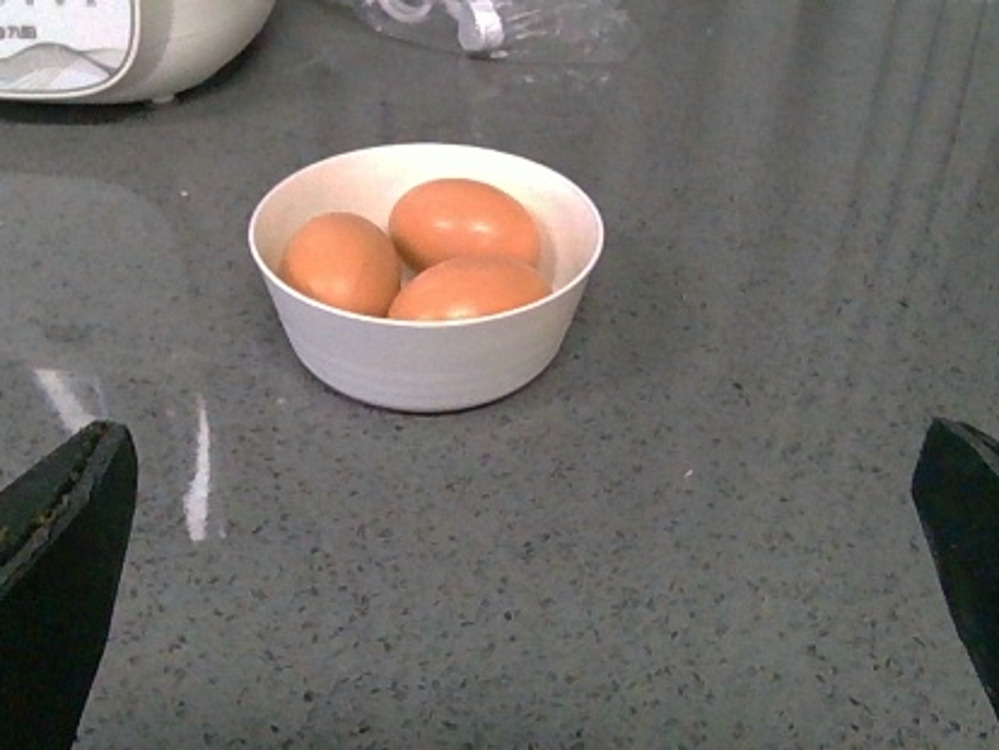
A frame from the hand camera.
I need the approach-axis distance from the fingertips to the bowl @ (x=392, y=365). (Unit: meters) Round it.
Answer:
0.16
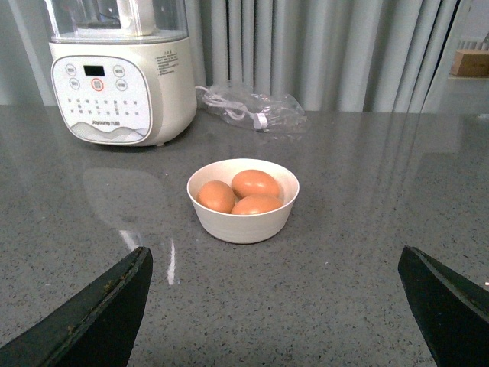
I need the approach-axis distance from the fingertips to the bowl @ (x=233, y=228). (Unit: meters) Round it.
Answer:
0.16
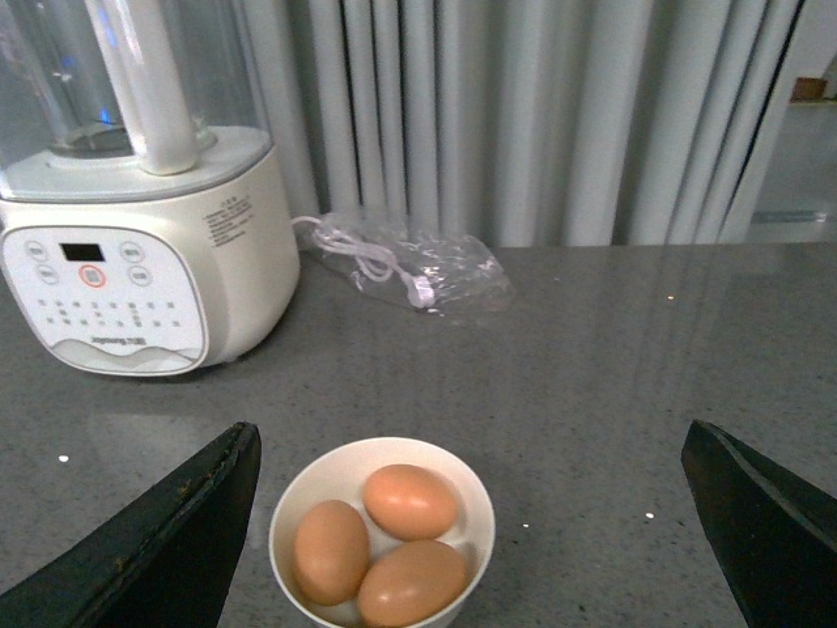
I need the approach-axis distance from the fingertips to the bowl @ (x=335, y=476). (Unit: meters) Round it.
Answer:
0.15
